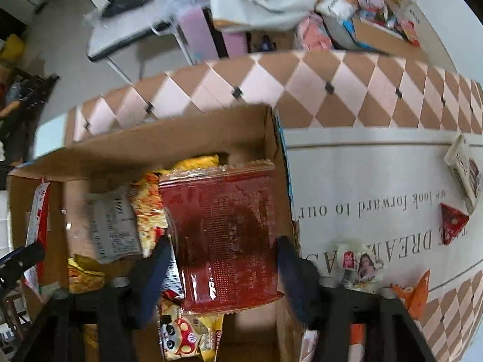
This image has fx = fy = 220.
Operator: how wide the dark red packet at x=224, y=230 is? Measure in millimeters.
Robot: 49 millimeters
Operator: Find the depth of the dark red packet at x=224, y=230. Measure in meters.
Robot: 0.102 meters
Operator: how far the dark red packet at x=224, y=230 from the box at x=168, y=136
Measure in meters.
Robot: 0.095 meters
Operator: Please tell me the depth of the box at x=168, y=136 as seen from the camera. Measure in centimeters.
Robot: 16.2 centimeters
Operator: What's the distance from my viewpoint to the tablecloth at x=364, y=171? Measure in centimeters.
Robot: 21.2 centimeters
